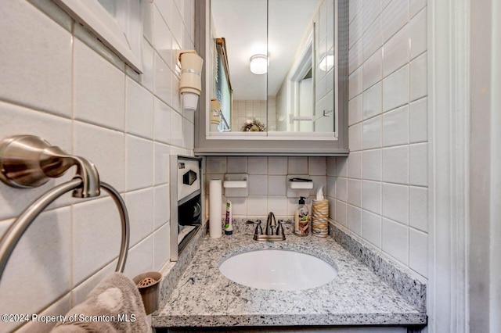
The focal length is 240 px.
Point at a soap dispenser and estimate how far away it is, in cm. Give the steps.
Pixel: (301, 219)
Opposite edges: (301, 236), (302, 196)
Size in pixels = sqrt((302 - 301)^2 + (236 - 196)^2) = 40 px
True size: about 16.9 cm
Distance = focal length * true size / size in pixels = 240 * 16.9 / 40 = 101.4 cm
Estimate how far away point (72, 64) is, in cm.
39.0
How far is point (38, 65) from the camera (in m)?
0.352
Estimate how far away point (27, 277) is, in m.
0.337
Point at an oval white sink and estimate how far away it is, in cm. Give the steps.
Pixel: (277, 270)
Opposite edges: (219, 267), (337, 273)
Size in pixels = sqrt((337 - 219)^2 + (273 - 267)^2) = 118 px
True size: about 43.8 cm
Distance = focal length * true size / size in pixels = 240 * 43.8 / 118 = 89.1 cm
